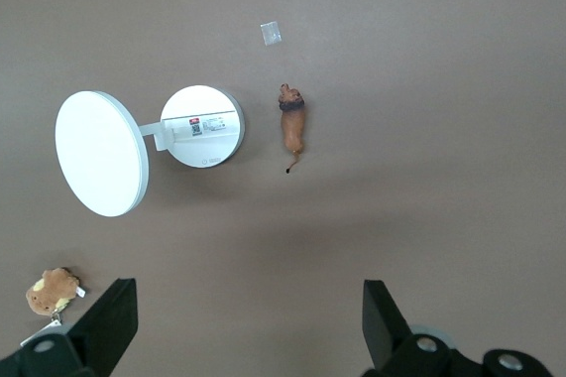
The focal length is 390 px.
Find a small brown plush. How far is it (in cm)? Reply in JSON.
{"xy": [53, 292], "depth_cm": 60.8}
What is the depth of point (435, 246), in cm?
56.2
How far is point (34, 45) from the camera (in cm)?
59.3
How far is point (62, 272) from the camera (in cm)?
61.7
